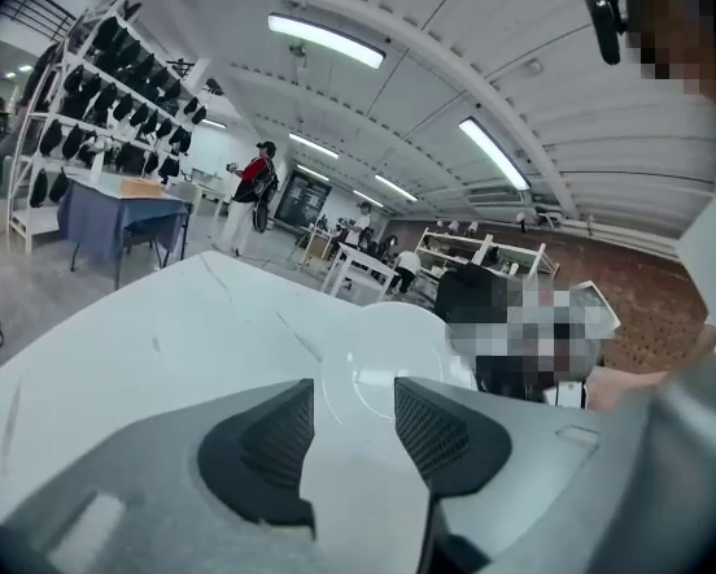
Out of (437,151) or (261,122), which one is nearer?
(437,151)

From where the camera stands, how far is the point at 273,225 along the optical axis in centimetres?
468.2

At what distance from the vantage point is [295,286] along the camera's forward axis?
1.455 feet

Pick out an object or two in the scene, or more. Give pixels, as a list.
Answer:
- large plate (380,348)

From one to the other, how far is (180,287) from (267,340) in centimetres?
15.1

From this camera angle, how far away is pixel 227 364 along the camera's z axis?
0.161 meters

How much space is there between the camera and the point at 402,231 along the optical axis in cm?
531.3

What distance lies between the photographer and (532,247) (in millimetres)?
2608

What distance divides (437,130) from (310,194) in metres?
3.240

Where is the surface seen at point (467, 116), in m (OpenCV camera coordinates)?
(1.341, -2.048, 1.740)

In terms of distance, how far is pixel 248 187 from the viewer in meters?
2.211

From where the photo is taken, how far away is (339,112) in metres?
2.590

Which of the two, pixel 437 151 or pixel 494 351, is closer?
pixel 494 351

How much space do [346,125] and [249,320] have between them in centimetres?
427.5

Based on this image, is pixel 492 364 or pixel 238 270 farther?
pixel 238 270

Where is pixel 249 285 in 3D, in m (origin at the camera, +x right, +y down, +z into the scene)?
(-0.201, -0.003, 0.335)

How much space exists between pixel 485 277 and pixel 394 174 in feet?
13.894

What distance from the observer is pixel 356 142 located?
3664 millimetres
